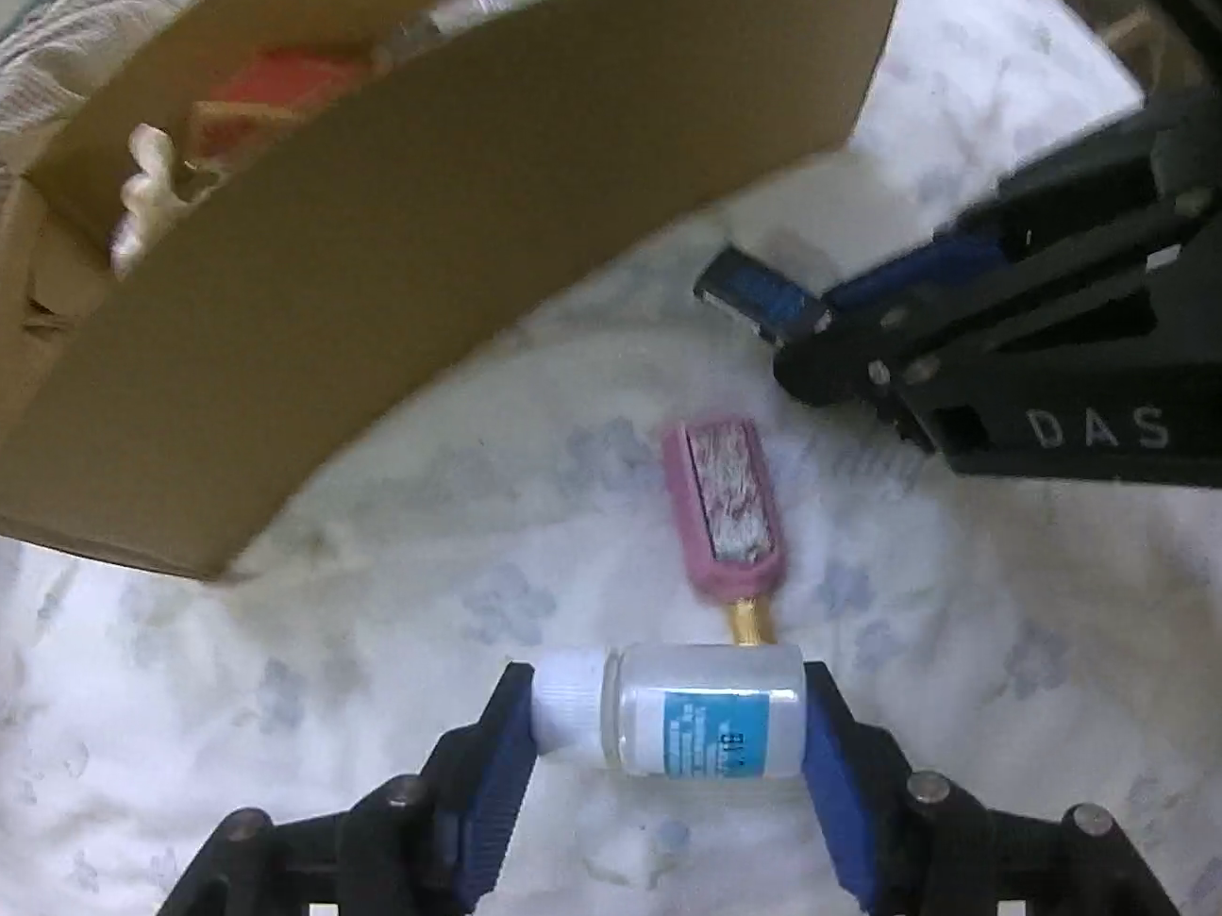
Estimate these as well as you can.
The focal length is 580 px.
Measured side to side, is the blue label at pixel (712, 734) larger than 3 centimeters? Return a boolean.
False
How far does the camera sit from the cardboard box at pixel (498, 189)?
10.9 centimeters.
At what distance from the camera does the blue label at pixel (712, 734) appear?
10.4 centimeters.
